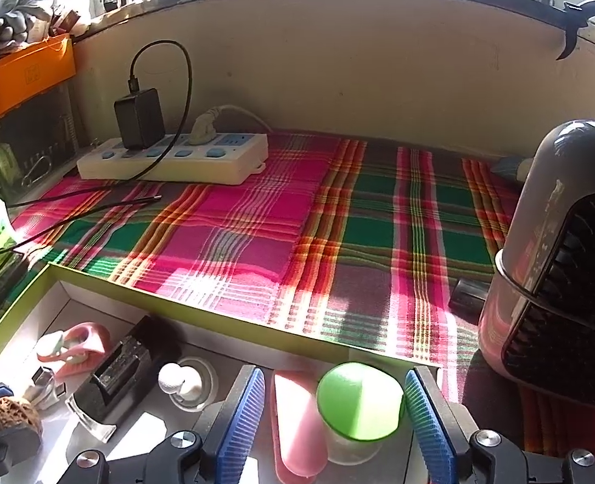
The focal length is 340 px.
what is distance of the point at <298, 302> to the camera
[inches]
7.6 in from the camera.
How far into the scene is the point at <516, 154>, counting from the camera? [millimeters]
Depth: 339 mm.
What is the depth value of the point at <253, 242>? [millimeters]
Depth: 241 mm.
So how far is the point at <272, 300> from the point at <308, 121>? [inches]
Close to 11.2 in.
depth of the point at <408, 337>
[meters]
Depth: 0.170 m.
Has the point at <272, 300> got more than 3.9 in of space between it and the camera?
Yes.
